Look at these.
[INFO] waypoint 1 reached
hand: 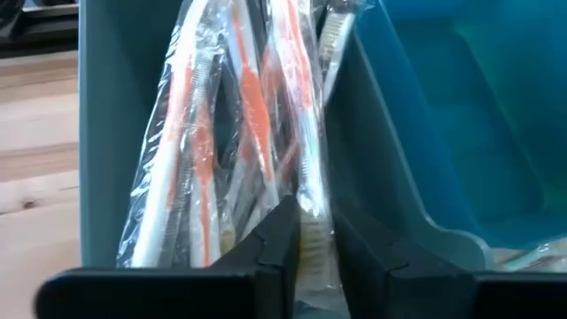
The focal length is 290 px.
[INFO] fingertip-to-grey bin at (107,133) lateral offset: 9 centimetres left
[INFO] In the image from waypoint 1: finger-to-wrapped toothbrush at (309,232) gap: 2 centimetres
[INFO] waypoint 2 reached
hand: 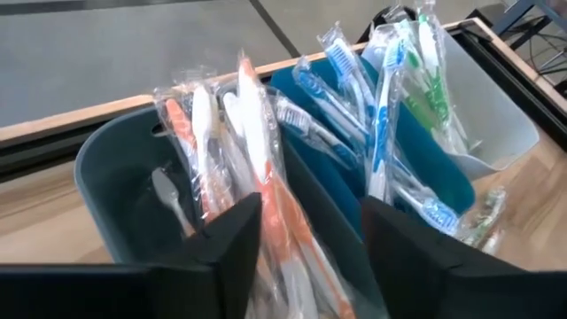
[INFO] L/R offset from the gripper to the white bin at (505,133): 25 centimetres right
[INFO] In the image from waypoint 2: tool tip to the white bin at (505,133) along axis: 24 centimetres
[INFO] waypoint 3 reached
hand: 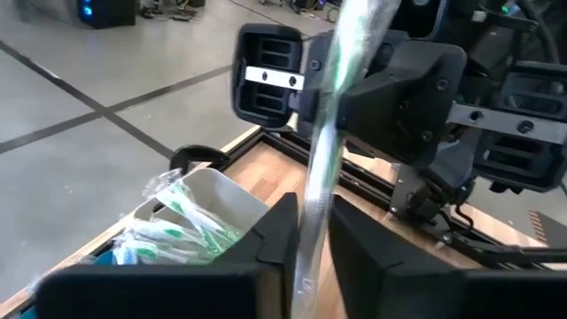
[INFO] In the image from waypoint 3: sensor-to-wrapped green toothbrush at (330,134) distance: 10 centimetres
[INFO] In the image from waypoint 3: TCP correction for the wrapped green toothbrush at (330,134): 1 centimetre right and 3 centimetres up
